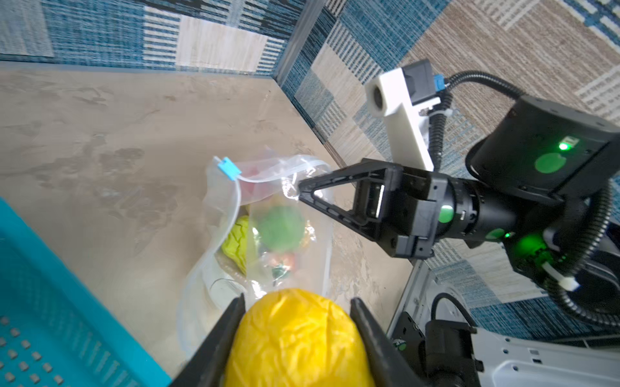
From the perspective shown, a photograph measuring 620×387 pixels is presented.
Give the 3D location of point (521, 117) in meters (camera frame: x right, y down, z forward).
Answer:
(0.167, -0.048, 0.162)

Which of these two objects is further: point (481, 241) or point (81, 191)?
point (81, 191)

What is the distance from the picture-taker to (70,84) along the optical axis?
0.37m

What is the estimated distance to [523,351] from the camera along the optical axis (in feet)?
0.94

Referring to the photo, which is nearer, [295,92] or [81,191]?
[81,191]

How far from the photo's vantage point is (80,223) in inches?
11.07

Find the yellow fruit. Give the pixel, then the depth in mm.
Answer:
[294,338], 64 mm

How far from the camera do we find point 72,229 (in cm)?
27.4

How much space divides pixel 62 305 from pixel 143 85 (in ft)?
1.35

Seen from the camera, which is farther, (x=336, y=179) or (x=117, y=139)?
(x=117, y=139)

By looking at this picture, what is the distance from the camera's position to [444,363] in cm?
31.4

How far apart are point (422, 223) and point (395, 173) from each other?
43 millimetres

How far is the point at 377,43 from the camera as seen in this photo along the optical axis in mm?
565

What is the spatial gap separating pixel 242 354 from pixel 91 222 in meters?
0.34

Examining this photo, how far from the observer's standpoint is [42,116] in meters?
0.32

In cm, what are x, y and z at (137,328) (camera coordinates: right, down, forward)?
(-19.1, 15.9, 25.9)

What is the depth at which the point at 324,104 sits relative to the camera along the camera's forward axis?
2.366ft

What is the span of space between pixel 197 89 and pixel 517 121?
56.8 cm

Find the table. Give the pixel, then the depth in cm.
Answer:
[100,134], 35.1 cm
